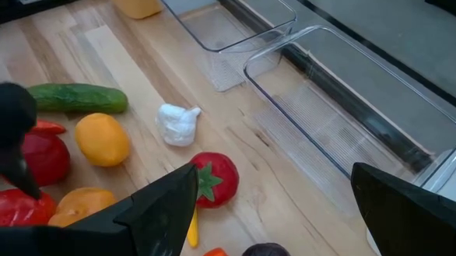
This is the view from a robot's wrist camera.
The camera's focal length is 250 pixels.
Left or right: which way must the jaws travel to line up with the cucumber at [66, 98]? left
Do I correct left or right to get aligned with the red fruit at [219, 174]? left
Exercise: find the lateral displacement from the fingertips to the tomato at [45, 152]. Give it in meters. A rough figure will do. 0.25 left
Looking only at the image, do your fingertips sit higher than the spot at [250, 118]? No.
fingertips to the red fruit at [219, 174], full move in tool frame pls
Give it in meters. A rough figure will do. 0.05 left / 0.09 down / 0.15 forward
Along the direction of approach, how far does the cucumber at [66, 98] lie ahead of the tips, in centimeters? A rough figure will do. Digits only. 25
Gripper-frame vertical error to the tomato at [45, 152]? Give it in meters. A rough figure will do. 0.07 down
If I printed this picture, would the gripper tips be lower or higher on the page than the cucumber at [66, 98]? Lower.
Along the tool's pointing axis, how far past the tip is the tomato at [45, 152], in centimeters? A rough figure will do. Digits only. 17
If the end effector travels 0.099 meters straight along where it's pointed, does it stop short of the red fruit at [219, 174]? Yes.
